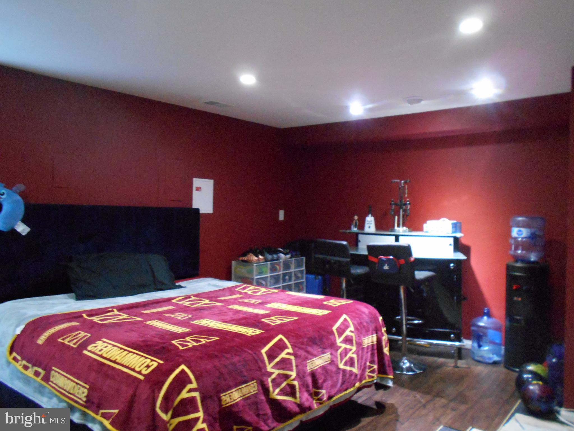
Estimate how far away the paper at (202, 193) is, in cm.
460.1
